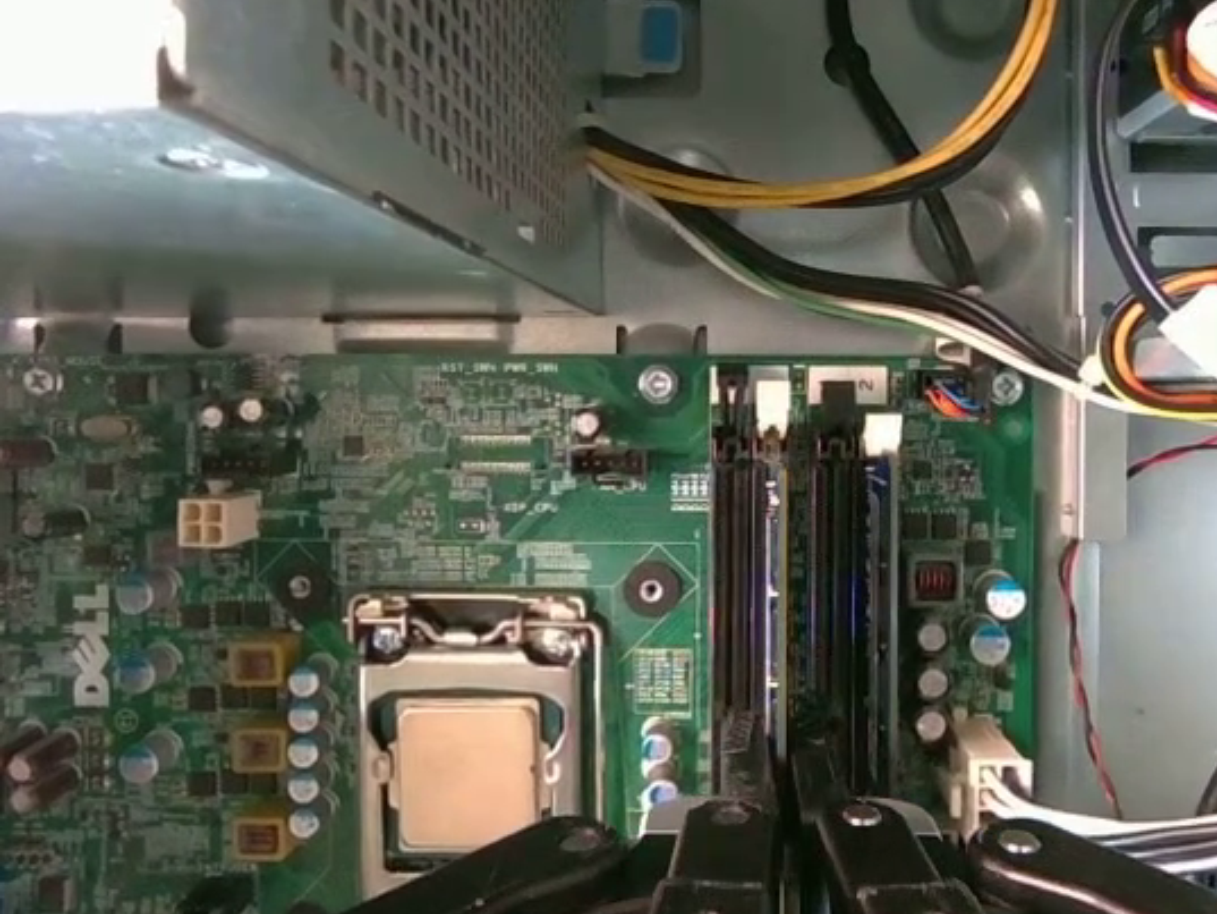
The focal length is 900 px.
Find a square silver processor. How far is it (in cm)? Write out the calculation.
Pixel: (465, 754)
Edge pixels: (393, 776), (540, 776)
Size in the image = 540 - 393 = 147 px
Real size ~ 3.1 cm
Depth = focal length * real size / size in the image = 900 * 3.1 / 147 = 19.0 cm
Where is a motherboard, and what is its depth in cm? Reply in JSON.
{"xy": [350, 618], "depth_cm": 18.6}
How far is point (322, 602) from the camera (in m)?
0.190
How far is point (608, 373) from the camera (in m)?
0.190
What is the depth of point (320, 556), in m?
0.191
